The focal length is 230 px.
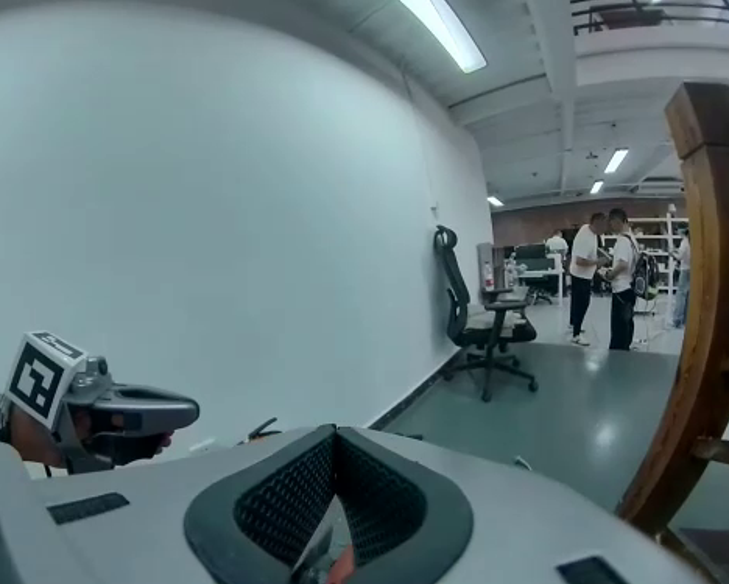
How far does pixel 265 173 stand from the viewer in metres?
0.759

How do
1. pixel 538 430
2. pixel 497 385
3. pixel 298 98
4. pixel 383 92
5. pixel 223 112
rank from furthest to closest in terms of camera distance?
pixel 497 385 → pixel 383 92 → pixel 538 430 → pixel 298 98 → pixel 223 112

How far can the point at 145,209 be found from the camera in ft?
1.571

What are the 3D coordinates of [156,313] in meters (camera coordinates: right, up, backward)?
(-0.570, -0.052, -0.503)

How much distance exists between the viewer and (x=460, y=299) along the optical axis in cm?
153.9

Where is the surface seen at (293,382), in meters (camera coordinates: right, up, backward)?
(-0.268, -0.347, -0.834)

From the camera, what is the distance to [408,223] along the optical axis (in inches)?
56.72

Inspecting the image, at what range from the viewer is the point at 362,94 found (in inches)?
45.97

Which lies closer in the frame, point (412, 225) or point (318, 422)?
point (318, 422)

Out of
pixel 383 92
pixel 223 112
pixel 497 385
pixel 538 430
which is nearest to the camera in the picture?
pixel 223 112

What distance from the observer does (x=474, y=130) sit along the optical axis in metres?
2.703

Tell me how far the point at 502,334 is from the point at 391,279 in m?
0.760

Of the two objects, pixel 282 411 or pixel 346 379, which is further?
pixel 346 379

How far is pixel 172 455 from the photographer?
47.9 centimetres

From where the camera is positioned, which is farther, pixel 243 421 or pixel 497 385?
pixel 497 385

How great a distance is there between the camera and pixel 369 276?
3.819 feet

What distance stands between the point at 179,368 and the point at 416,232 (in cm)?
143.3

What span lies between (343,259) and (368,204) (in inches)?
13.51

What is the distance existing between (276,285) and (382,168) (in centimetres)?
91.8

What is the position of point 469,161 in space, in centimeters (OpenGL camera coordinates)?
(125.8, 154.5, -253.4)

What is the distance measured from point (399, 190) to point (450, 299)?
2.763 ft

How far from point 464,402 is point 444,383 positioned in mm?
272

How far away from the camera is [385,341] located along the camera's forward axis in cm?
125.5
